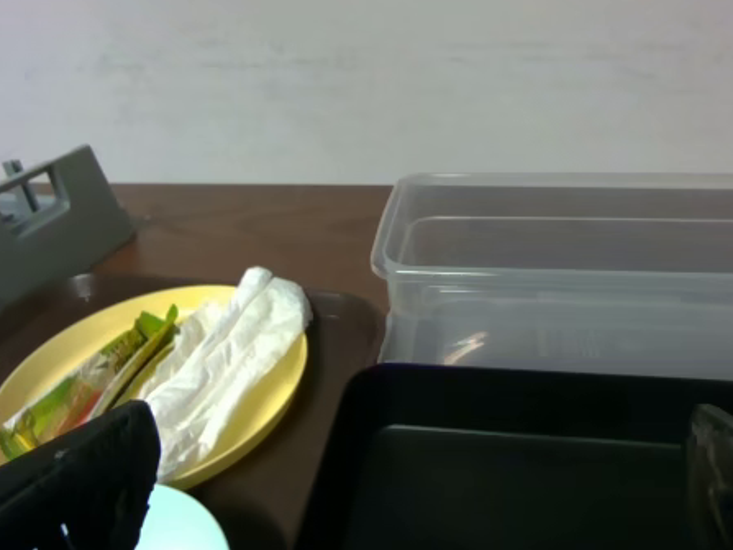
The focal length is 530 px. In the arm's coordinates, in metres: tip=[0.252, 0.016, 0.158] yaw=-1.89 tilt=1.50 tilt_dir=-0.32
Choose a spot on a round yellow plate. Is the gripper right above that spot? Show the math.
Round yellow plate: at (81, 340)
Going straight down, the gripper lands: below the picture
Offset right in the picture ≈ -0.242 m
Offset up in the picture ≈ 0.225 m
Picture right, in the arm's axes = (cos(yaw), sin(yaw)) = (cos(-1.89), sin(-1.89)) = (-0.314, -0.949)
Picture up, in the arm's axes = (-sin(yaw), cos(yaw)) = (0.949, -0.314)
Move = offset right × picture right + offset up × picture up = -0.242 × (-0.314, -0.949) + 0.225 × (0.949, -0.314) = (0.290, 0.159) m
Goal = tip + move = (0.252, 0.016) + (0.290, 0.159) = (0.542, 0.175) m
Length of the move = √(0.290² + 0.159²) = 0.331 m
Lined up (within 0.02 m)? 0.331 ≥ 0.02, so no
